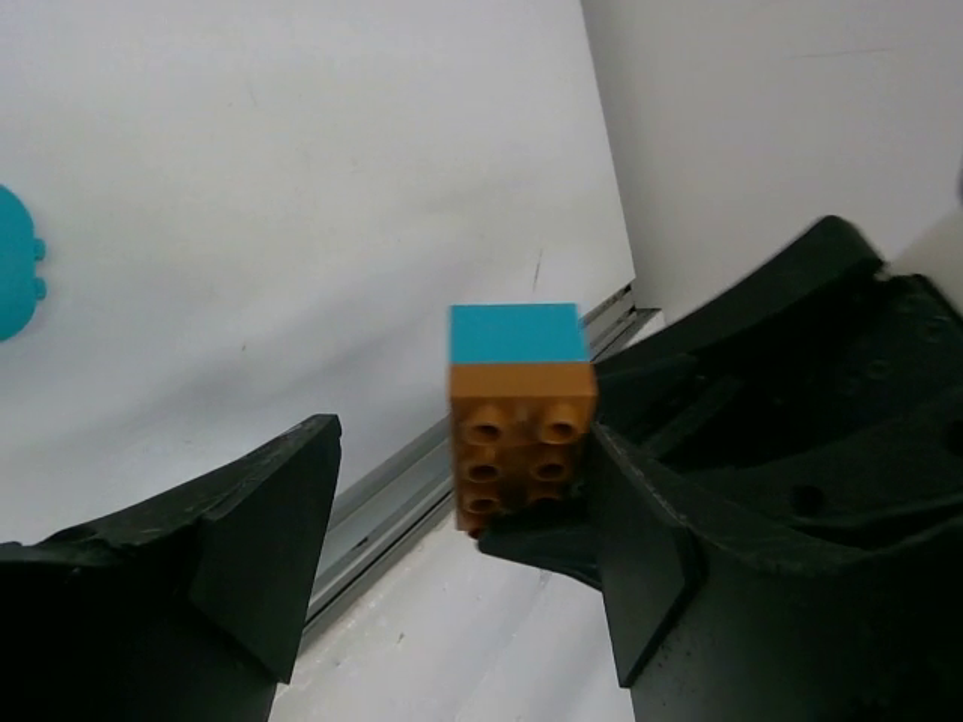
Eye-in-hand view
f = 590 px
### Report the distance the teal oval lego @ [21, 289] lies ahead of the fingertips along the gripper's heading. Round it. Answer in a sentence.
The along-axis distance from the fingertips to the teal oval lego @ [21, 289] works out to 0.08 m.

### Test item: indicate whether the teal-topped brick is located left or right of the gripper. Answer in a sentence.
Relative to the gripper, the teal-topped brick is on the right.

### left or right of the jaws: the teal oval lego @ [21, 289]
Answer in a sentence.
The teal oval lego @ [21, 289] lies to the gripper's left.

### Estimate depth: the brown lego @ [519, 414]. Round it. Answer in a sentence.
The camera sees the brown lego @ [519, 414] at a depth of 0.13 m.

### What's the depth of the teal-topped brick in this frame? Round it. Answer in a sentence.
The distance from the camera to the teal-topped brick is 0.14 m.

